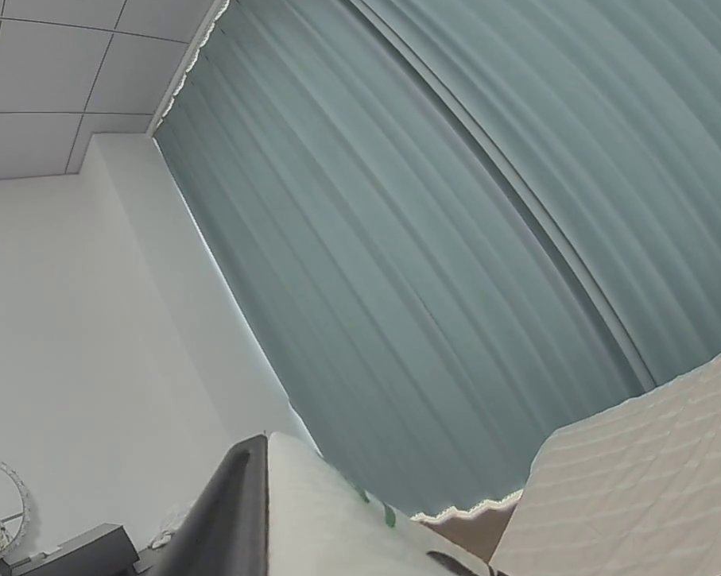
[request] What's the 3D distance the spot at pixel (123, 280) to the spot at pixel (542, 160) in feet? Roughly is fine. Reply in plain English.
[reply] My estimate is 7 ft.
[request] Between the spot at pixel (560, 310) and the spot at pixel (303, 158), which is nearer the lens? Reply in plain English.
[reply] The spot at pixel (560, 310) is the nearer one.
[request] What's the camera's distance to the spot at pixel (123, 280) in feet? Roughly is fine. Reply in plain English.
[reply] It's about 7 ft away.
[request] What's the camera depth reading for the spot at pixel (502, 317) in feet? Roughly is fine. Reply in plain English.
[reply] Estimated at 5 ft.
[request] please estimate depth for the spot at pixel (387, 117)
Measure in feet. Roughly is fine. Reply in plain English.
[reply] 5 ft.
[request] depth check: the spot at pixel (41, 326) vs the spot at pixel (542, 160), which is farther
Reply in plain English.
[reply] The spot at pixel (41, 326) is deeper.
